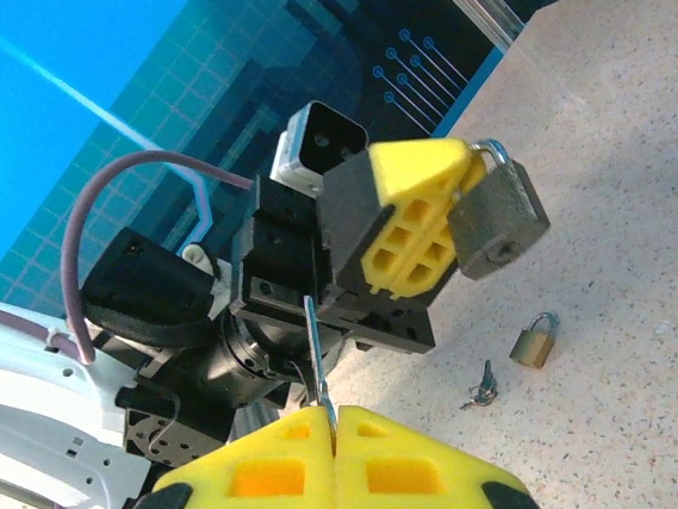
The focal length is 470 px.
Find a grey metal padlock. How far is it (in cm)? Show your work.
Location: (496, 221)
Opposite edges: (449, 225), (533, 186)
Apparent span = √((533 − 449)² + (225 − 186)²) = 93 px
Real span ≈ 3.1 cm
Distance from the camera = focal length × real span / apparent span = 470 × 3.1 / 93 = 15.7 cm
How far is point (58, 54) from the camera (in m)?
0.61
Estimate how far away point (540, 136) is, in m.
0.50
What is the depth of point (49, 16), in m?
0.60
